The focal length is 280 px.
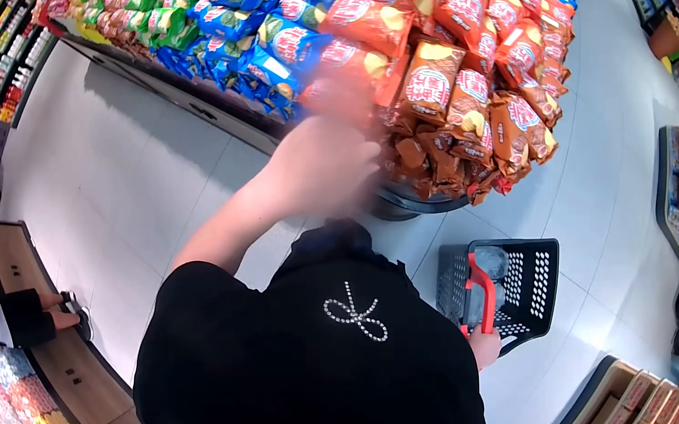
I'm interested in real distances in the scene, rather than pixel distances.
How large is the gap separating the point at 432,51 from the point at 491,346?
53.8 cm

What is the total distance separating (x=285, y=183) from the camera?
24.2 cm

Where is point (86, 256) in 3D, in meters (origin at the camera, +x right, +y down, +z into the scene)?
(-2.086, 0.394, 1.590)

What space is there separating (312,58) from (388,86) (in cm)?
9.8

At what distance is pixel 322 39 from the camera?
28.6 centimetres

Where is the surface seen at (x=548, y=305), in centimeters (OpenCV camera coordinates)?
(82.8, 37.2, 83.7)

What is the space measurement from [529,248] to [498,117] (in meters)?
0.964

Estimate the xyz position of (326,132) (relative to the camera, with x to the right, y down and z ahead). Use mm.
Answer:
(-11, -72, 248)

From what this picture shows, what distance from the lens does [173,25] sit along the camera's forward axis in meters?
0.362

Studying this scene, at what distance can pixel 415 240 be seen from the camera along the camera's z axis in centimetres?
136.2

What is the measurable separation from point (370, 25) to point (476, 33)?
0.129 metres

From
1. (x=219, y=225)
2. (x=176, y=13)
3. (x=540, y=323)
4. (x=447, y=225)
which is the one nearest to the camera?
(x=219, y=225)

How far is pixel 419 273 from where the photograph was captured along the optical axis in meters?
1.296

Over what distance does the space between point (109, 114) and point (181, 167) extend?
42.20 inches

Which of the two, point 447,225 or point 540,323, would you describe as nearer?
point 540,323

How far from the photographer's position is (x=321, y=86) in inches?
12.61

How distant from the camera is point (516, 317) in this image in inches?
38.50

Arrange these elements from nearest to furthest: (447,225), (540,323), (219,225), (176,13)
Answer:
(219,225) < (176,13) < (540,323) < (447,225)

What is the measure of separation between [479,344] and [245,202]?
515mm

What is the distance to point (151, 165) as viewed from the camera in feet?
4.940

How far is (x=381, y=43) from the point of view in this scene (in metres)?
0.262

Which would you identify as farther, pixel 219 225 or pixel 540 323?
pixel 540 323
